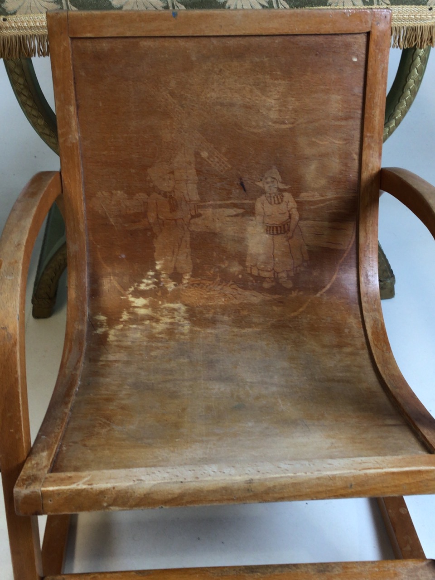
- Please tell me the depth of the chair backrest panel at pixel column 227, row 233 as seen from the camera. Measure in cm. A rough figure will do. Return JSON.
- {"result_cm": 86}
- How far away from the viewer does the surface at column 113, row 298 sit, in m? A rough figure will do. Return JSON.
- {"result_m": 0.85}
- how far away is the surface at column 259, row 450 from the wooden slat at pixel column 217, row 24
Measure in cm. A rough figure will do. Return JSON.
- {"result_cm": 39}
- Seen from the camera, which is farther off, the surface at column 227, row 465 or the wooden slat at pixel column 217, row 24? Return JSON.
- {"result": "wooden slat at pixel column 217, row 24"}
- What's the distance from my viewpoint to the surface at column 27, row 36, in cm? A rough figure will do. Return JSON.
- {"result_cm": 93}
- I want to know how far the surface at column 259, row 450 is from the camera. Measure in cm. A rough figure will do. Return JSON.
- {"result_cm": 68}
